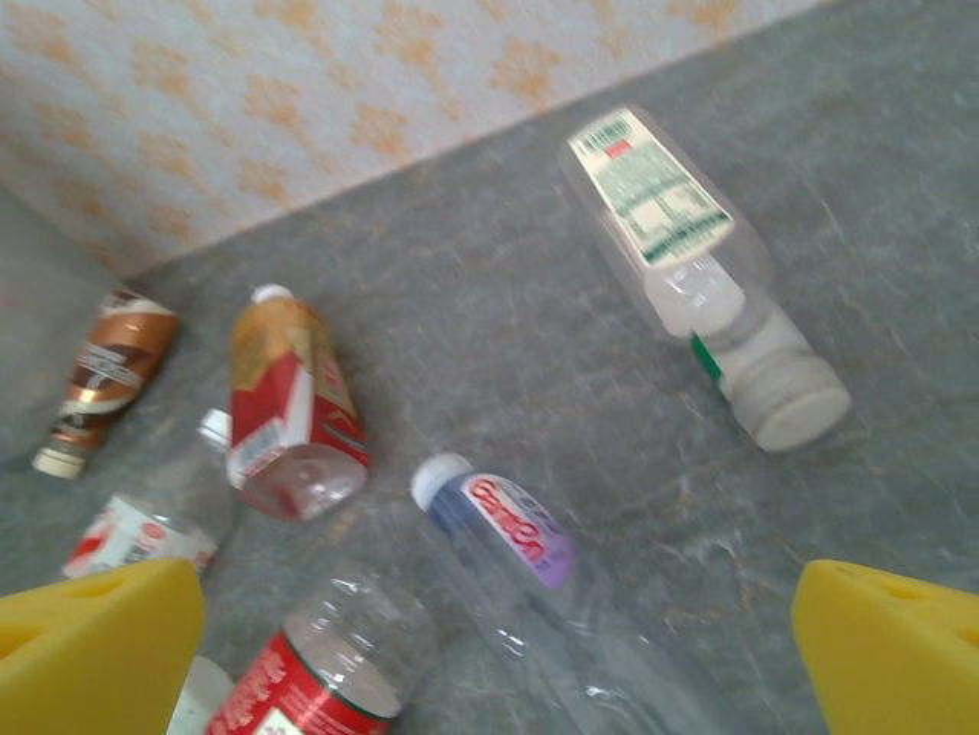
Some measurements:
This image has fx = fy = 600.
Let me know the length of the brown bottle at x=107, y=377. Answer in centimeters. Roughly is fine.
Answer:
Maybe 17 cm.
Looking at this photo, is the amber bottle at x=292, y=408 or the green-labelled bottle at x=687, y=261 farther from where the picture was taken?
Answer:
The amber bottle is further.
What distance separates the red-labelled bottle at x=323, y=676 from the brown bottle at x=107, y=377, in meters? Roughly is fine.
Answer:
It's about 0.39 m.
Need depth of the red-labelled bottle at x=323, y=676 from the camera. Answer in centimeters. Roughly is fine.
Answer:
It's 24 cm away.
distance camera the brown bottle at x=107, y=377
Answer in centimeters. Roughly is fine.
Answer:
Maybe 50 cm.
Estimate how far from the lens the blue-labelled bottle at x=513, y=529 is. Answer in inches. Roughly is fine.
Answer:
About 9 in.
